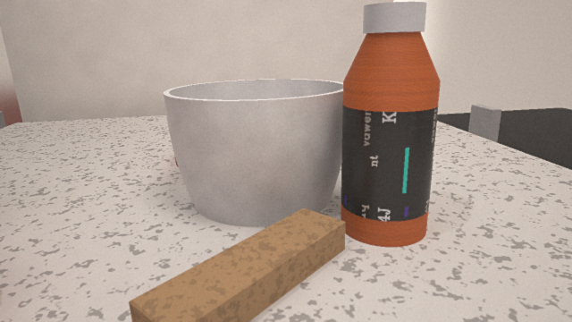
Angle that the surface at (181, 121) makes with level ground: 88°
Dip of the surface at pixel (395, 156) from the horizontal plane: 90°
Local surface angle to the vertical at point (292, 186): 11°
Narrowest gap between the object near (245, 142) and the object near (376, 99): 0.5 centimetres
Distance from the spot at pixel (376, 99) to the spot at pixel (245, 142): 7.0 centimetres
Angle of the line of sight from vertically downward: 73°
